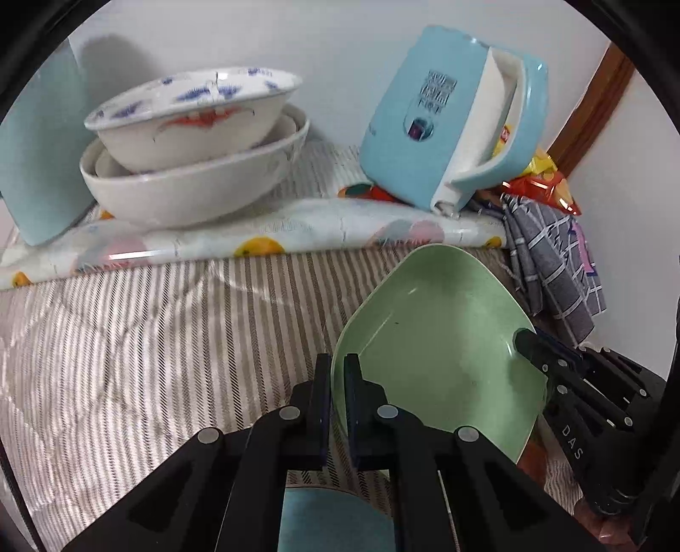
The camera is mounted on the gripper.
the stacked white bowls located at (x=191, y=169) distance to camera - 11.1 centimetres
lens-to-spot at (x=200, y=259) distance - 17.0 centimetres
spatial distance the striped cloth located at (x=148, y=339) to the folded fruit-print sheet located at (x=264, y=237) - 10.7 centimetres
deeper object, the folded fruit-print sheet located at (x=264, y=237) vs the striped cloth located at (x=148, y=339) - the folded fruit-print sheet
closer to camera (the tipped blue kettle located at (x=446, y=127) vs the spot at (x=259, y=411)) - the spot at (x=259, y=411)
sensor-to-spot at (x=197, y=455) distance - 5.5 centimetres
